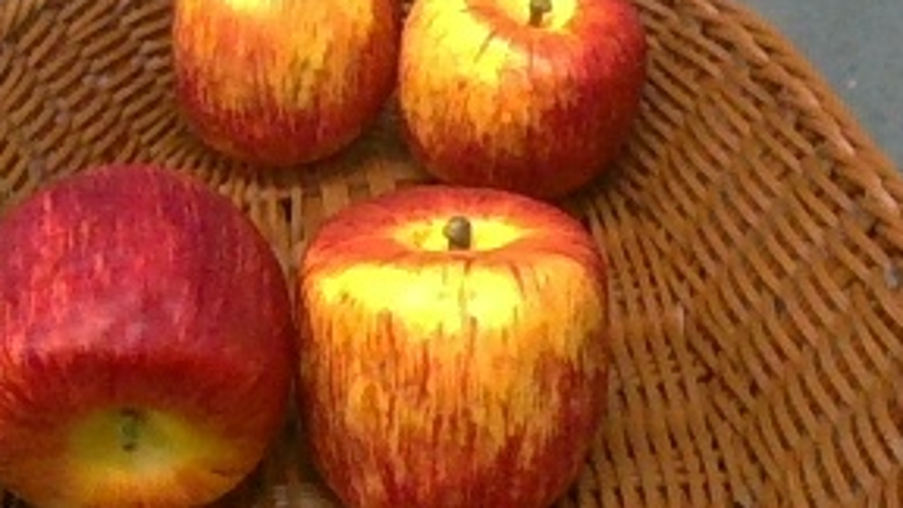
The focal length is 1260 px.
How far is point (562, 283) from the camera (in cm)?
24.5
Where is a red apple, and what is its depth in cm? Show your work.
Position in the image: (283, 32)
Endpoints: (174, 42), (396, 42)
Size in the image = 396 - 174 = 222 px
True size ~ 6.5 cm
Depth = focal length * true size / size in the image = 1260 * 6.5 / 222 = 36.9 cm
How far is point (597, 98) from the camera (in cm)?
34.2
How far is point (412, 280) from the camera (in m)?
0.242
